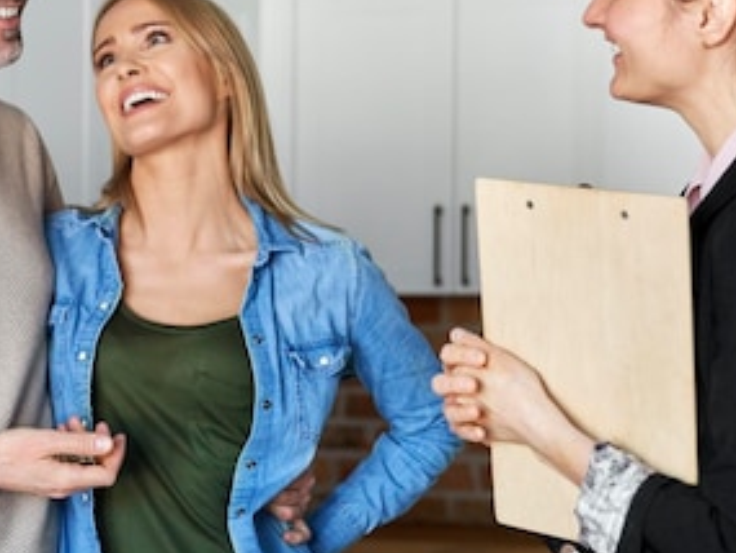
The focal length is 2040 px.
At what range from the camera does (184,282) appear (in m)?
2.25

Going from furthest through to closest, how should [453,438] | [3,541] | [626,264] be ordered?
[453,438] > [3,541] > [626,264]

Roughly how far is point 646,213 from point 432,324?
131 inches

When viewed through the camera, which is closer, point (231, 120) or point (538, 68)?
point (231, 120)

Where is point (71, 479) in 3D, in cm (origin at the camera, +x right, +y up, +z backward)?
(-28, -19, -190)

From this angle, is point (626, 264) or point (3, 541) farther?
point (3, 541)

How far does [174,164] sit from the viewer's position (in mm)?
2294

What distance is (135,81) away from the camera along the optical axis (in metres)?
2.26

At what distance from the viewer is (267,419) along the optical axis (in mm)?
2179

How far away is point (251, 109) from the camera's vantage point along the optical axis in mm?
2322

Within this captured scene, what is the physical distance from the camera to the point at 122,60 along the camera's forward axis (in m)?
2.28

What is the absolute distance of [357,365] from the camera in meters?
2.37

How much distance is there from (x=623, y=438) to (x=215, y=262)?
74 cm

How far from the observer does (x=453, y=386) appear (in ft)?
5.54

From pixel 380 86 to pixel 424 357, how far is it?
2.37 meters

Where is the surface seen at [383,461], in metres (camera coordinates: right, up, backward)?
(0.02, -0.22, -2.43)

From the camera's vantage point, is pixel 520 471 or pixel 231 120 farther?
pixel 231 120

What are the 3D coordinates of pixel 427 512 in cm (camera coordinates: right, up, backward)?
(14, -57, -495)

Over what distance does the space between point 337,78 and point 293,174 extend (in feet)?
0.79

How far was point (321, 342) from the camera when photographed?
7.41ft

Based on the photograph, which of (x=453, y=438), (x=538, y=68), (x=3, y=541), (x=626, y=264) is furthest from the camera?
(x=538, y=68)

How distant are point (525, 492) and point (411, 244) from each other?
2930 mm

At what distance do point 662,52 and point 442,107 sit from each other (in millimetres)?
2943
